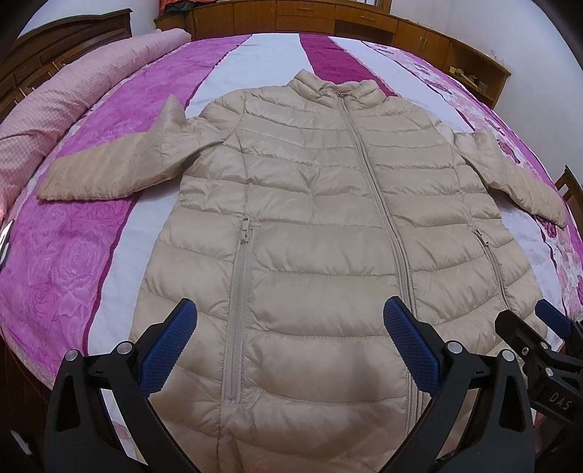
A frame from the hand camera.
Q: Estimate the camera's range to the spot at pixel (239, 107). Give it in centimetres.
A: 30.2 centimetres
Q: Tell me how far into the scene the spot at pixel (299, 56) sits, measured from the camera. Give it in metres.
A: 0.554 metres
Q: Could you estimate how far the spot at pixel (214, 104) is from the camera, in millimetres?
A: 305 millimetres
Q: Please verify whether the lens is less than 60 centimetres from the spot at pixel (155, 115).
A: yes
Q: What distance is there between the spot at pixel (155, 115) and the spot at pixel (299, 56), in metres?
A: 0.495 metres
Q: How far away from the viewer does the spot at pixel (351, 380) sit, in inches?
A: 4.9 inches
